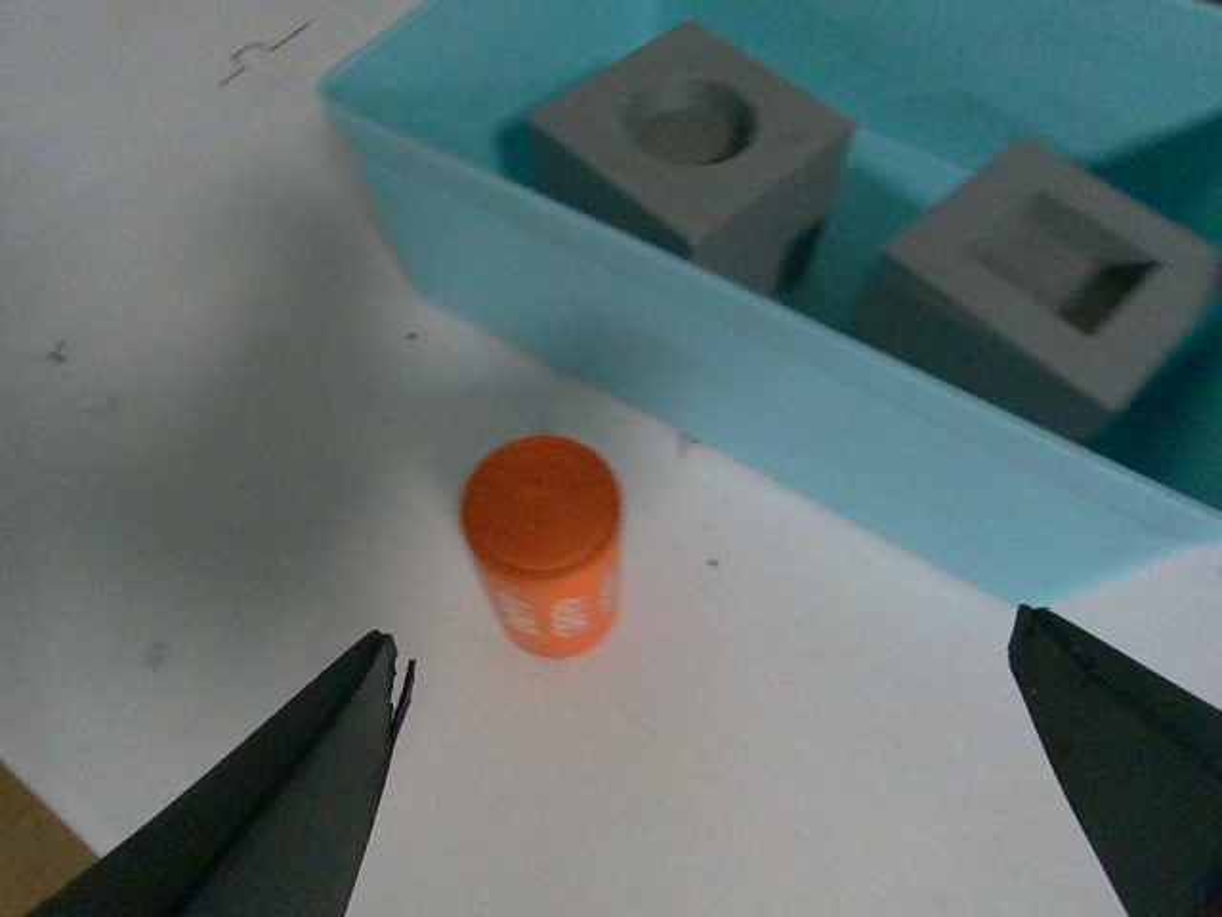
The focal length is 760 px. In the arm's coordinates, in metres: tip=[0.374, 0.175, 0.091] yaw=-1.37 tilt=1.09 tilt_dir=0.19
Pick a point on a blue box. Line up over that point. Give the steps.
Blue box: pixel (1028, 514)
Spot straight below the gripper: (617, 822)
Offset right in the image: about 0.119 m
Offset up in the image: about 0.076 m
Image right, in the arm's axes = (cos(yaw), sin(yaw)) = (cos(-1.37), sin(-1.37)) = (0.199, -0.980)
Image up, in the arm's axes = (-sin(yaw), cos(yaw)) = (0.980, 0.199)
Move = offset right * image right + offset up * image up = 0.119 * (0.199, -0.980) + 0.076 * (0.980, 0.199) = (0.098, -0.101) m
Target = tip + move = (0.374, 0.175) + (0.098, -0.101) = (0.472, 0.074) m
Length of the move = sqrt(0.098^2 + (-0.101)^2) = 0.141 m
Already lined up (within 0.02 m)? 0.141 >= 0.02, so no
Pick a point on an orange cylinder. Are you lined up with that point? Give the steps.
Orange cylinder: pixel (541, 501)
Spot straight below the gripper: (617, 822)
Offset right in the image: about -0.026 m
Offset up in the image: about 0.070 m
Image right, in the arm's axes = (cos(yaw), sin(yaw)) = (cos(-1.37), sin(-1.37)) = (0.199, -0.980)
Image up, in the arm's axes = (-sin(yaw), cos(yaw)) = (0.980, 0.199)
Move = offset right * image right + offset up * image up = -0.026 * (0.199, -0.980) + 0.070 * (0.980, 0.199) = (0.063, 0.039) m
Target = tip + move = (0.374, 0.175) + (0.063, 0.039) = (0.437, 0.214) m
Length of the move = sqrt(0.063^2 + 0.039^2) = 0.074 m
Lined up (within 0.02 m)? 0.074 >= 0.02, so no
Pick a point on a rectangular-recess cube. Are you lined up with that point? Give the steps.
Rectangular-recess cube: pixel (1041, 291)
Spot straight below the gripper: (617, 822)
Offset right in the image: about 0.142 m
Offset up in the image: about 0.158 m
Image right, in the arm's axes = (cos(yaw), sin(yaw)) = (cos(-1.37), sin(-1.37)) = (0.199, -0.980)
Image up, in the arm's axes = (-sin(yaw), cos(yaw)) = (0.980, 0.199)
Move = offset right * image right + offset up * image up = 0.142 * (0.199, -0.980) + 0.158 * (0.980, 0.199) = (0.183, -0.108) m
Target = tip + move = (0.374, 0.175) + (0.183, -0.108) = (0.557, 0.067) m
Length of the move = sqrt(0.183^2 + (-0.108)^2) = 0.212 m
Lined up (within 0.02 m)? 0.212 >= 0.02, so no
